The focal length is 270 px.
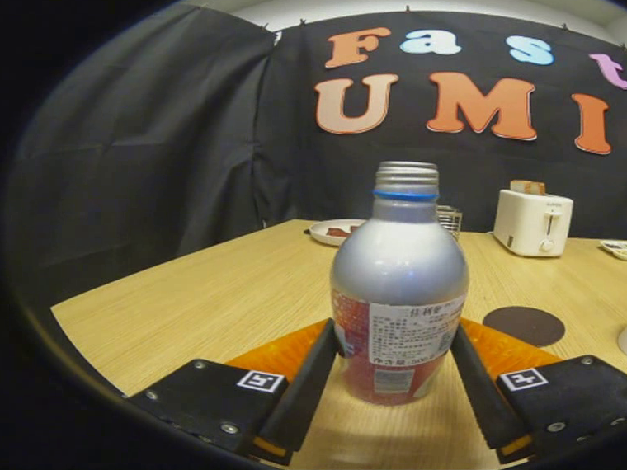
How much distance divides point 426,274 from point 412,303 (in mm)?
15

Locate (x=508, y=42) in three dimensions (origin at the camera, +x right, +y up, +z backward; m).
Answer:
(0.611, 0.802, -0.515)

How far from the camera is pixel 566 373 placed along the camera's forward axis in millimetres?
49

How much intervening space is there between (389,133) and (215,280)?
0.747 metres

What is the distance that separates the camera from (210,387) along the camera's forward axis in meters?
0.076

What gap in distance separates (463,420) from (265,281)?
0.366 m

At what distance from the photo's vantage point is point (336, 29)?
33.52 inches

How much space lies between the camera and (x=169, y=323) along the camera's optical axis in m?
0.304

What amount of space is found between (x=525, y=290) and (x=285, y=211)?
37.28 inches

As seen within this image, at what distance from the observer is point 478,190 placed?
71.0 cm

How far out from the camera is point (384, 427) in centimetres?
13.5

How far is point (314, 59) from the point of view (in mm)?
929

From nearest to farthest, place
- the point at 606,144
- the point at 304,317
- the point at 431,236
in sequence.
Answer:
the point at 431,236
the point at 304,317
the point at 606,144

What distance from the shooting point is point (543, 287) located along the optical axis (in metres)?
0.302

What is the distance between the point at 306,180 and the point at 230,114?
1.524ft

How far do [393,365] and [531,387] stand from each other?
0.078m

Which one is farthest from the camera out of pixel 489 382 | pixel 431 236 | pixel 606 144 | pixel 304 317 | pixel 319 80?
pixel 319 80

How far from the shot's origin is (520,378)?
5.8 cm

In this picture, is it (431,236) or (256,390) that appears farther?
(431,236)

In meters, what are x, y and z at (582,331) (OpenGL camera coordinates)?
(0.306, -0.142, -0.179)

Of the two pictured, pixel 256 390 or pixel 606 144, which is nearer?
pixel 256 390

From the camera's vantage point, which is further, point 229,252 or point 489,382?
point 229,252

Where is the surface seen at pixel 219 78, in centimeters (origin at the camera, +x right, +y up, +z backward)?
(-44.0, 70.9, -88.8)
